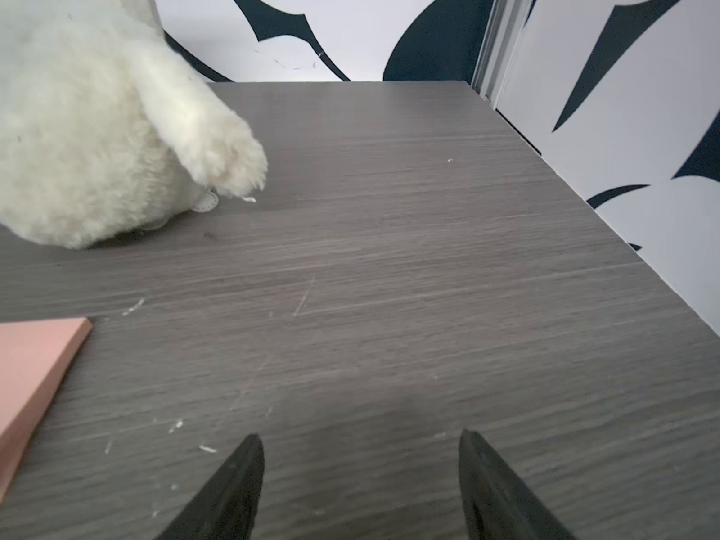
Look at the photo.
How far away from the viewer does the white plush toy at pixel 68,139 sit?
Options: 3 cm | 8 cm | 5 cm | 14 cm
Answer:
14 cm
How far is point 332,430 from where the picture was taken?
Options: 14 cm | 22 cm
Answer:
14 cm
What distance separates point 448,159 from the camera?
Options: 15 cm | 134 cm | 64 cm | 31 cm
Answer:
31 cm
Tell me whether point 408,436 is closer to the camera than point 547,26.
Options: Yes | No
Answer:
Yes
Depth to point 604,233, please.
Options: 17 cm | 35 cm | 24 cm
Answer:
24 cm
